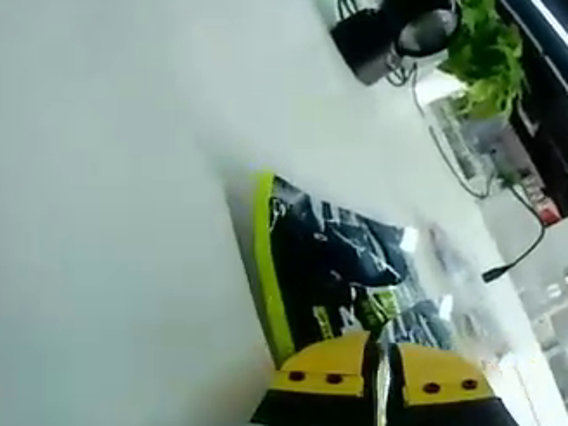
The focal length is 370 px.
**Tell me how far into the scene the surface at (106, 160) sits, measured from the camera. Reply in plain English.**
The range from the camera to the surface at (106, 160) is 87 mm.

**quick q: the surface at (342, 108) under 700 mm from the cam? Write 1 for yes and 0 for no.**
1

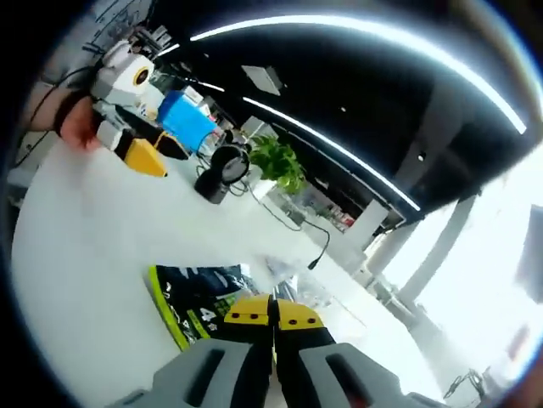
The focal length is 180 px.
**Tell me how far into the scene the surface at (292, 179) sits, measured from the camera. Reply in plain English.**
The range from the camera to the surface at (292, 179) is 887 mm.

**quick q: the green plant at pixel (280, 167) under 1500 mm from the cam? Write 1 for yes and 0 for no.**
1

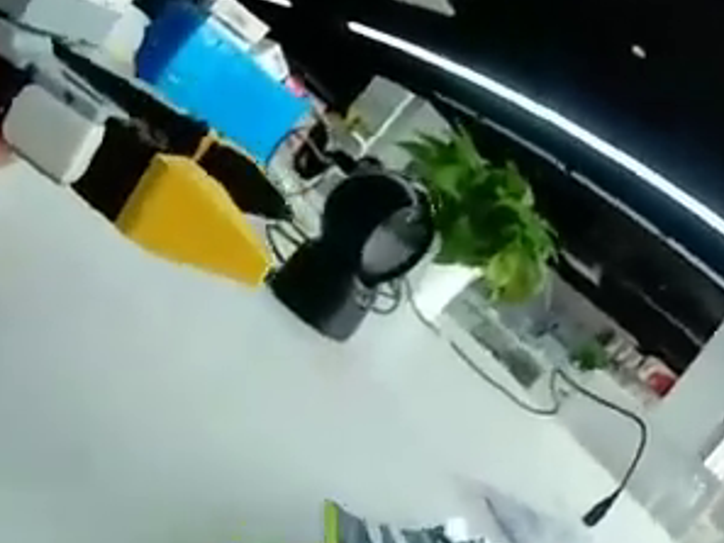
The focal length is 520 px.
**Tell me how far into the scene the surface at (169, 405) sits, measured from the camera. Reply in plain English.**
The range from the camera to the surface at (169, 405) is 186 mm.

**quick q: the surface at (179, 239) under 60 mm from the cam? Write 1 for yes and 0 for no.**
0

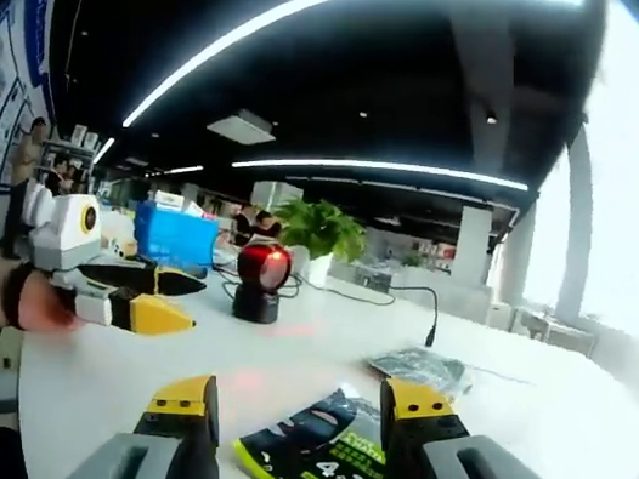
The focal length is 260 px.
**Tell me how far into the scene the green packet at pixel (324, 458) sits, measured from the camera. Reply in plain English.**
The range from the camera to the green packet at pixel (324, 458) is 131 mm.

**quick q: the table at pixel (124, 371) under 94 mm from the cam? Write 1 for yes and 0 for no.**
0

